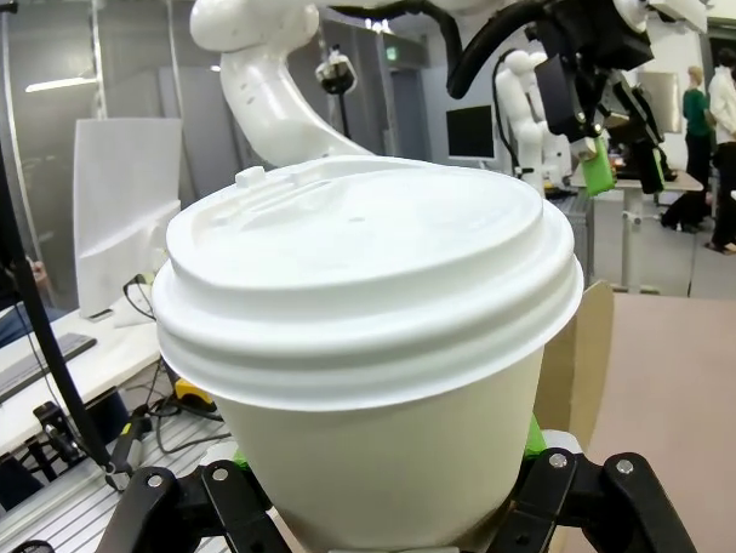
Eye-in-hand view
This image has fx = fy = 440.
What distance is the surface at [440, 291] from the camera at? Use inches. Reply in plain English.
The z-distance from the camera to the surface at [440, 291] is 2.4 inches.
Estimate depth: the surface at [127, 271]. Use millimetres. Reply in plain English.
The estimated depth of the surface at [127, 271] from the camera is 846 millimetres.
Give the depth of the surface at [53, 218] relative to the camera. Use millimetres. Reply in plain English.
In this image, the depth of the surface at [53, 218] is roughly 2275 millimetres.
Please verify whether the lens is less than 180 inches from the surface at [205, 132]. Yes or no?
Yes.
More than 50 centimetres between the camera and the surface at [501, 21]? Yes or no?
No.
